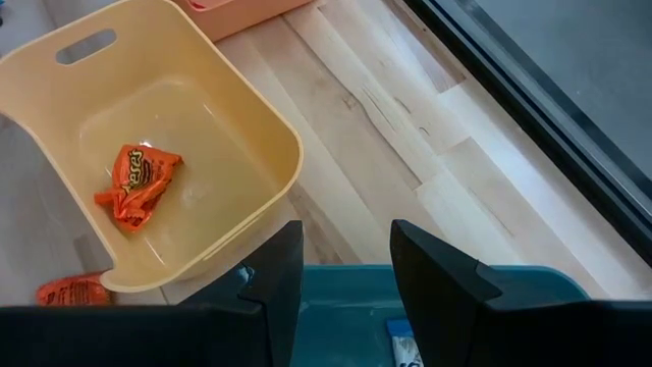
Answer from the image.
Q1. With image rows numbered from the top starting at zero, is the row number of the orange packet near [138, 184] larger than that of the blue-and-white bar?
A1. No.

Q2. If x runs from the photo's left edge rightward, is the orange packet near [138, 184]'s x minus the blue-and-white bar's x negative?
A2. Yes.

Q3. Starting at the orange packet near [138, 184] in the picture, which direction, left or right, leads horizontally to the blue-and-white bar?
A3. Right.

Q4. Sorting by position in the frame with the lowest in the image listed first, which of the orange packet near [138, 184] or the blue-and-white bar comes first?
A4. The blue-and-white bar.

